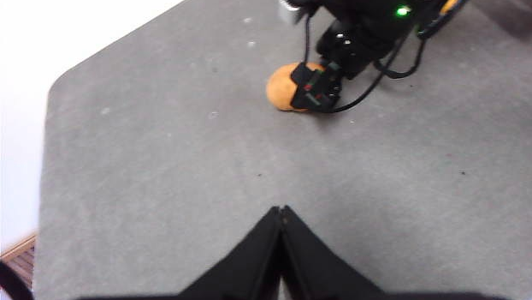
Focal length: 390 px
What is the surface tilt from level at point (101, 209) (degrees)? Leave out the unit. 0
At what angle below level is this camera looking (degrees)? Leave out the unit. 48
